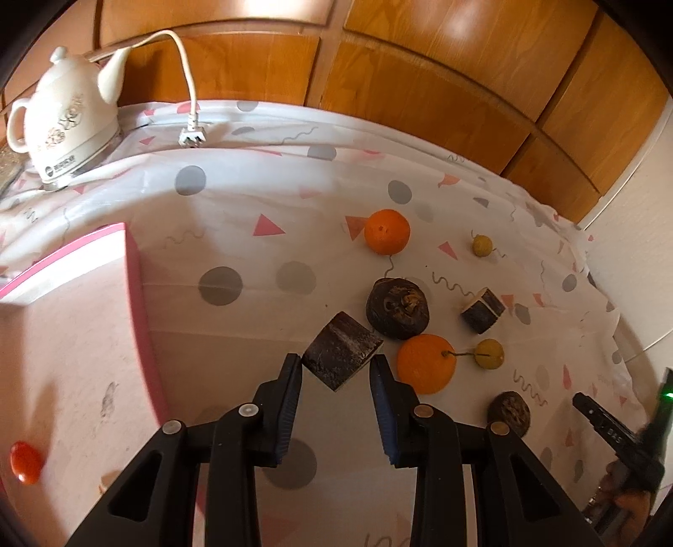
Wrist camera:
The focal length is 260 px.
Q1. distance camera pixel 274,446
No need to be exact. Tell me briefly.
A1. About 0.06 m.

Q2. how far pixel 160,401 from pixel 423,206
No need to be exact. Tell me briefly.
A2. The distance is about 0.31 m.

Q3. camera to pixel 492,218 distance pls
No need to be exact. Tell me briefly.
A3. Looks like 0.30 m.

Q4. Estimate how far from the lens pixel 416,239 is. No need to be exact. Tell me briefly.
A4. About 0.25 m from the camera.

Q5. What's the depth of pixel 387,185 in this frame? No need to be exact. Tell me briefly.
A5. Its depth is about 0.27 m.

Q6. Say whether pixel 423,206 sits closer to the lens than pixel 345,248 does. Return a boolean.
A6. false

Q7. How far does pixel 160,401 lie from the point of view of this shot? No need to be exact. Tell me briefly.
A7. It's 0.10 m away.

